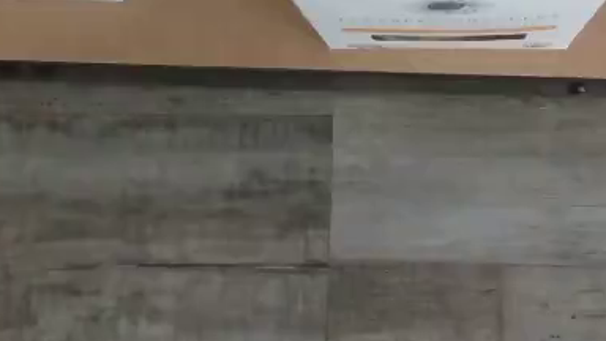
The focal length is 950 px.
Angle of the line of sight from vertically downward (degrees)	8
